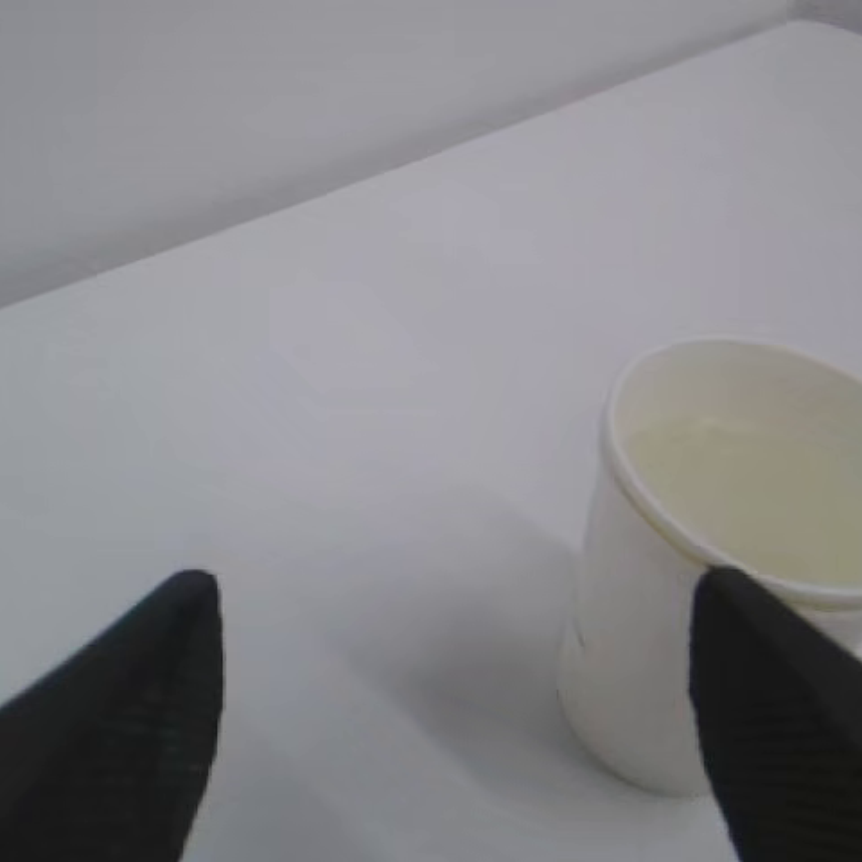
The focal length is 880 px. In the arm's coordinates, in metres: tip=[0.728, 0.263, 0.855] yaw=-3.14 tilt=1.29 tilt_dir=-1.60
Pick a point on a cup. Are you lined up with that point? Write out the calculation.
Cup: at (624, 674)
Spot straight below the gripper: below the picture
Error right in the picture ≈ 0.044 m
Error up in the picture ≈ 0.039 m
Picture right, in the arm's axes = (cos(yaw), sin(yaw)) = (cos(-3.14), sin(-3.14)) = (-1.000, -0.002)
Picture up, in the arm's axes = (-sin(yaw), cos(yaw)) = (0.002, -1.000)
Move = error right × picture right + error up × picture up = 0.044 × (-1.000, -0.002) + 0.039 × (0.002, -1.000) = (-0.044, -0.039) m
Goal = tip + move = (0.728, 0.263) + (-0.044, -0.039) = (0.684, 0.224) m
Distance to move = √((-0.044)² + (-0.039)²) = 0.059 m
Lined up (within 0.02 m)? 0.059 ≥ 0.02, so no
